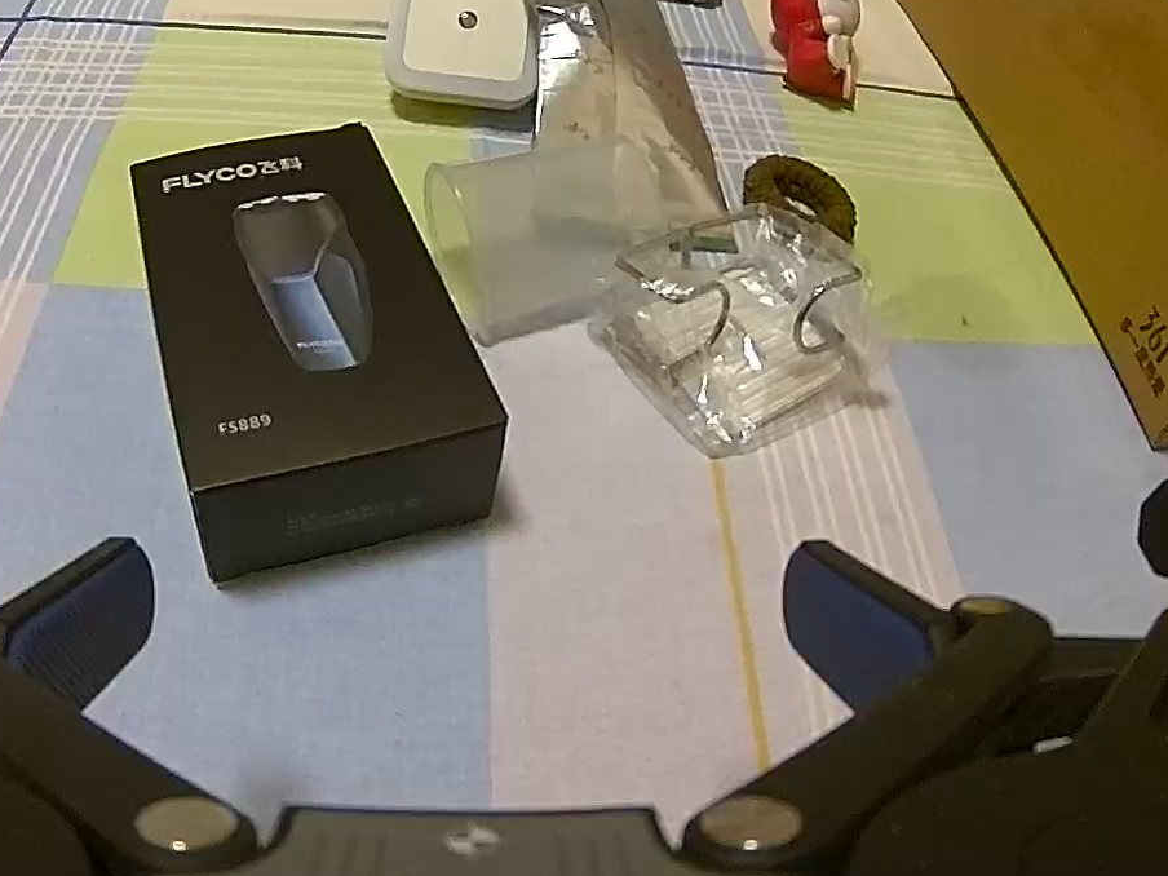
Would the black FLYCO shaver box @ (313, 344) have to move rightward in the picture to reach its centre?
Yes.
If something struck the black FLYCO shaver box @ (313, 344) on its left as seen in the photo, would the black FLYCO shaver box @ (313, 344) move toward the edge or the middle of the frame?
The middle.
